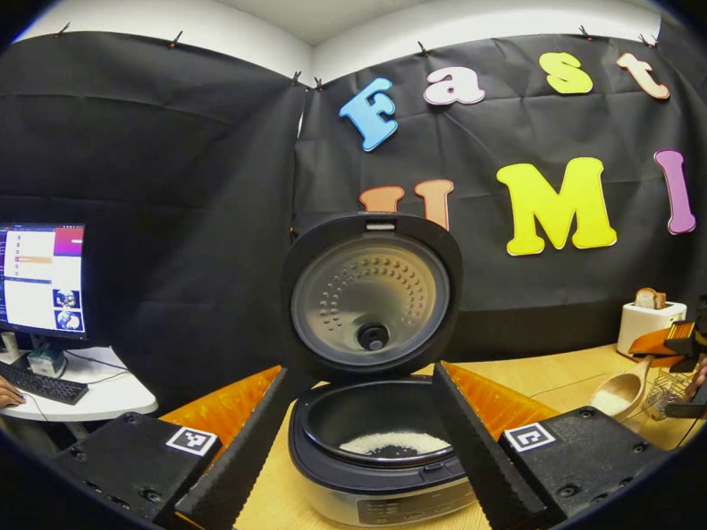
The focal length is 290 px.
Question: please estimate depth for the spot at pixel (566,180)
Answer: around 56.7 cm

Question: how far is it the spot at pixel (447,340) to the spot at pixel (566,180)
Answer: around 60.3 cm

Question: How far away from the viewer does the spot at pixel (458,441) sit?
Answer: around 9.0 cm

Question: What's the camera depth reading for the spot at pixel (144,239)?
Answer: around 68.7 cm

